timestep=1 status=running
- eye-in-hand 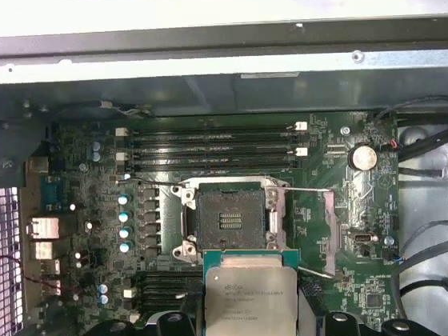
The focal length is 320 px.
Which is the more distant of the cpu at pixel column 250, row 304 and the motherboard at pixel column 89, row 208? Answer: The motherboard
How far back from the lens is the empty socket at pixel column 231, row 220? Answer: 0.275 m
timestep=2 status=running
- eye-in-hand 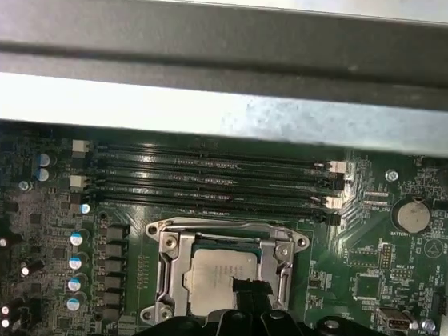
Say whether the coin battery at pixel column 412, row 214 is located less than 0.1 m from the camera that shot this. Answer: No
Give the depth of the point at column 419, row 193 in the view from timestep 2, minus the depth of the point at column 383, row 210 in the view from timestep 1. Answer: -0.071 m
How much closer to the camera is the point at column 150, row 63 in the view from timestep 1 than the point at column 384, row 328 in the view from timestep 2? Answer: 0.075 m
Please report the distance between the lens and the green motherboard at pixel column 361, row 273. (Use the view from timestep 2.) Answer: 0.202 m
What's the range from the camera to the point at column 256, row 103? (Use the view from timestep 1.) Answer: 0.243 m
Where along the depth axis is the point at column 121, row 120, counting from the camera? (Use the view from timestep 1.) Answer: 0.284 m
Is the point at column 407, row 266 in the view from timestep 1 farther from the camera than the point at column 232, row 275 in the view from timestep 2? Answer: Yes
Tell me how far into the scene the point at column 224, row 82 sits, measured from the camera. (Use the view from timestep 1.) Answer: 0.179 m
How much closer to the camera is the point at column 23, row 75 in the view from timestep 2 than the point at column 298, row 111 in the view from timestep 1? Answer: 0.223 m
